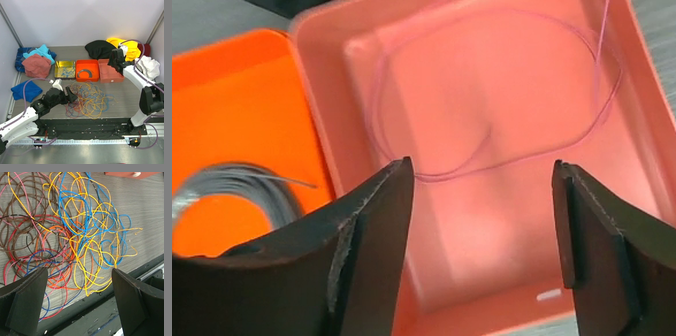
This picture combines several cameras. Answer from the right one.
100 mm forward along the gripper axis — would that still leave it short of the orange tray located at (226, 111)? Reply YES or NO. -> YES
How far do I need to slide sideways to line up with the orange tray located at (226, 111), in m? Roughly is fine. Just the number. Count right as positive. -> -0.19
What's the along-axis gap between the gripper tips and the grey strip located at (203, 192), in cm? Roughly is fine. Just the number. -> 8
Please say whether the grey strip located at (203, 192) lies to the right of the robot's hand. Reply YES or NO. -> NO
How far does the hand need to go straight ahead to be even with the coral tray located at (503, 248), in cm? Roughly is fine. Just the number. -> 4
